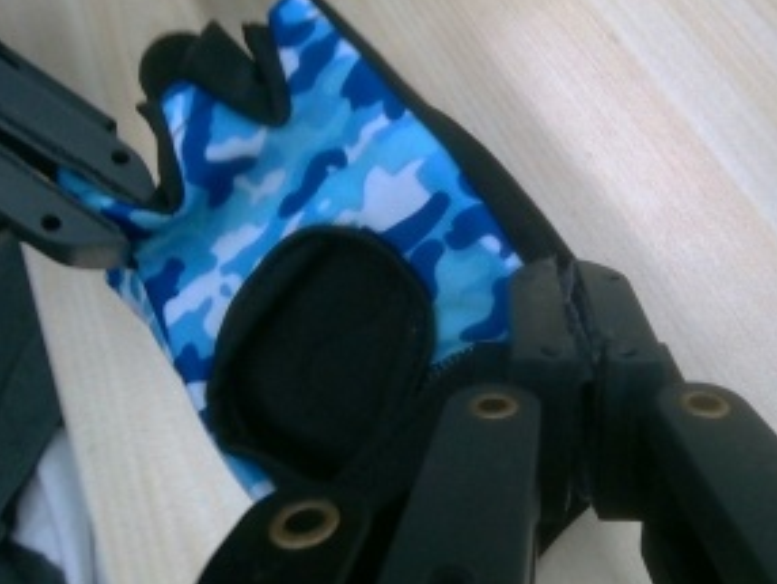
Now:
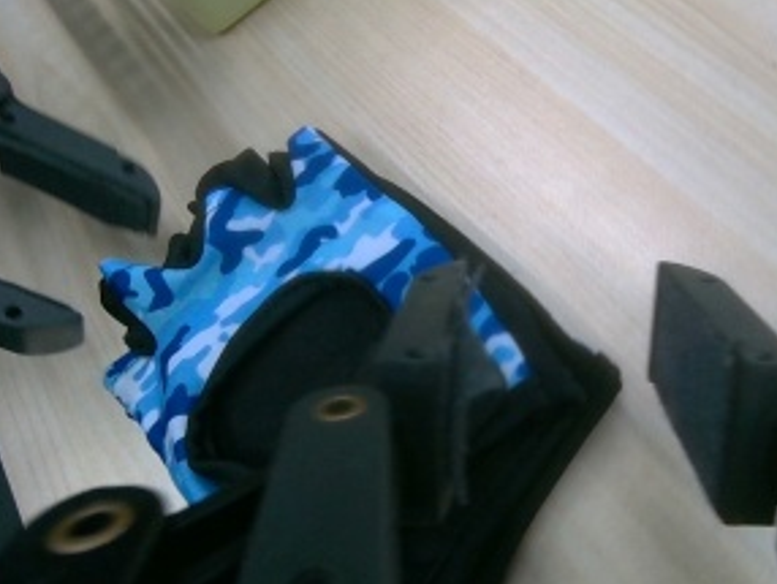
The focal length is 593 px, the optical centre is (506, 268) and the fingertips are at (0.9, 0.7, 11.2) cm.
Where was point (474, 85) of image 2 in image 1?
[576, 64]
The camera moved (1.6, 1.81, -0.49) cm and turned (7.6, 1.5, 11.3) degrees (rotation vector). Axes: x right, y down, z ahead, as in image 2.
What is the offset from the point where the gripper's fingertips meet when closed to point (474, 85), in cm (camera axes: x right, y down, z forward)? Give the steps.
Match in image 1: (576, 64)
Lens distortion: small
With the camera's turn undone = (576, 64) rotated by (-7.6, -1.5, -11.3) degrees = (526, 141)
Disparity in y = 141 - 85 = 56 px
Pixels from centre = 141 - 268 = -127 px
Depth = (focal length * move down - pixels from centre * move ahead) / disparity = (593 * 1.81 - (-127) * (-0.49)) / 56 = (1073.33 - 62.23) / 56 = 1011.1 / 56 = 18.1 cm
Right of the camera = (x - centre x) * depth / focal length = (474 - 506) * 18.1 / 593 = -1.0 cm
Down from the camera = (y - centre y) * depth / focal length = (85 - 268) * 18.1 / 593 = -5.6 cm
From the fingertips = (right, down, depth) - fingertips = (-1.0, -5.6, 18.1) - (0.9, 0.7, 11.2) = (-1.9, -6.3, 6.9) cm
Is that point where the fingertips would close? no
